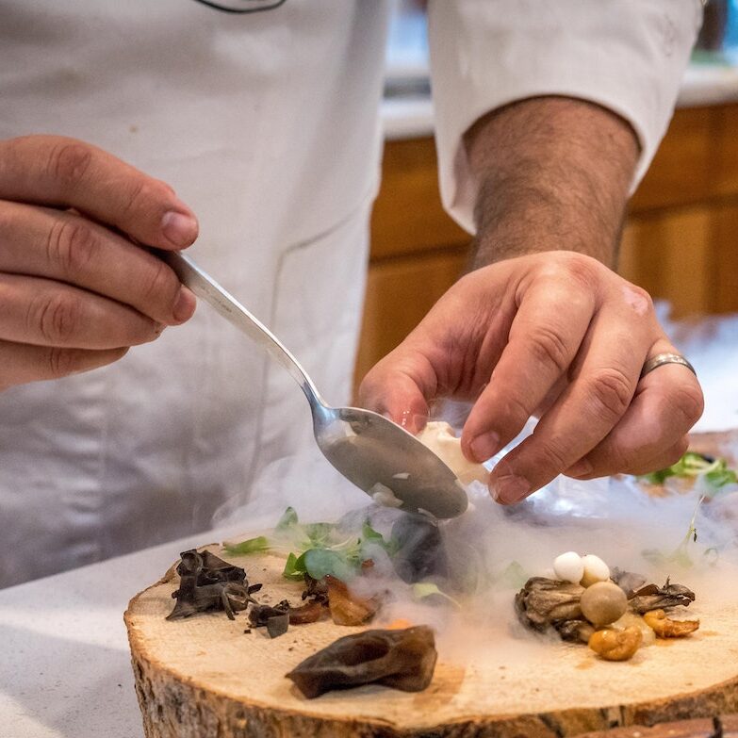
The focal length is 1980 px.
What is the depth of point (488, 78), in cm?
119.3
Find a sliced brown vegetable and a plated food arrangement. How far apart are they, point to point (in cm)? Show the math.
Sliced brown vegetable: pixel (370, 662), depth ≈ 81.9 cm
Plated food arrangement: pixel (427, 672), depth ≈ 82.6 cm
Offset across the image ≈ 2.4 cm
Depth offset = 82.6 − 81.9 = 0.7 cm
Straight-line distance = √(offset across the image² + depth offset²) = √(2.4² + 0.7²) = 2.5 cm
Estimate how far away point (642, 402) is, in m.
0.950
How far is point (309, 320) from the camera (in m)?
1.244
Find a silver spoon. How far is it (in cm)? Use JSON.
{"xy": [344, 426], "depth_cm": 93.5}
